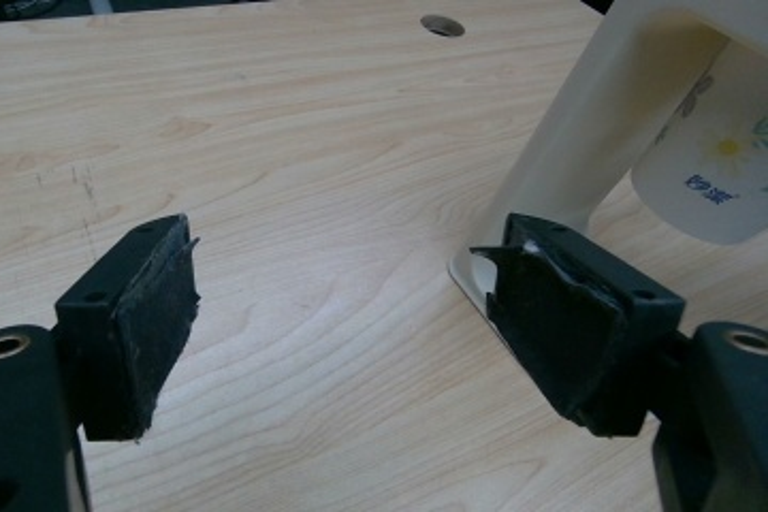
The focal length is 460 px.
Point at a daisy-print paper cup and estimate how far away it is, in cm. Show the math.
Pixel: (700, 171)
Edge pixels: (699, 77), (699, 237)
Size in pixels = 237 - 77 = 160 px
Actual size ≈ 6.2 cm
Distance = focal length · actual size / size in pixels = 460 · 6.2 / 160 = 17.8 cm
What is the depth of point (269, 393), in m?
0.227
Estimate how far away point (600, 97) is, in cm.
18.4
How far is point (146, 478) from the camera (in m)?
0.197
